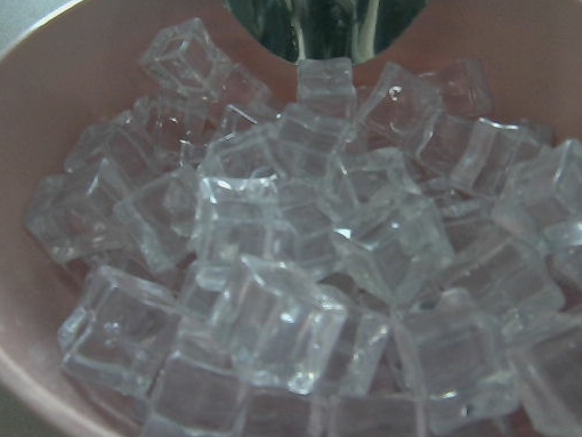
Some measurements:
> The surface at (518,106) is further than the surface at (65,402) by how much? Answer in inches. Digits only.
4.5
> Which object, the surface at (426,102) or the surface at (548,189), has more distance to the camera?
surface at (426,102)
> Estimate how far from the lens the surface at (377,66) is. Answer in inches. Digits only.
8.7
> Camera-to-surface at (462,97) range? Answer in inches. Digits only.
8.0
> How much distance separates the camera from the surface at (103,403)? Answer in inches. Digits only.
5.1
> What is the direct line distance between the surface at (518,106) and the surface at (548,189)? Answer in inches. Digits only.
2.5
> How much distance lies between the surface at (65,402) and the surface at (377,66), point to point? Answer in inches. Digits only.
7.0
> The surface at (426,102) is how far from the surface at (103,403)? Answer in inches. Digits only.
6.0
